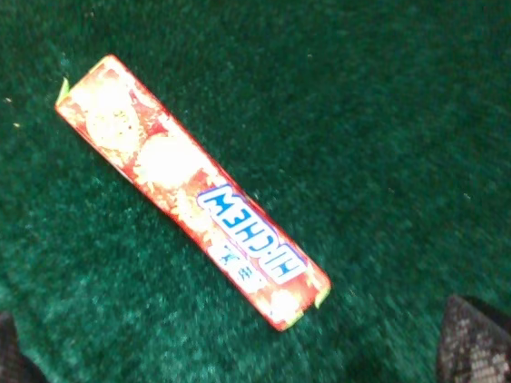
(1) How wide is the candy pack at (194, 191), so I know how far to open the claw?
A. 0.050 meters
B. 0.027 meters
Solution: B
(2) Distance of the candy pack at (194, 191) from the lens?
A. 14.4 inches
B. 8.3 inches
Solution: B
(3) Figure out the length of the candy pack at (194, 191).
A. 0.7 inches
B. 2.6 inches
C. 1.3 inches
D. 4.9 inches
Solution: D
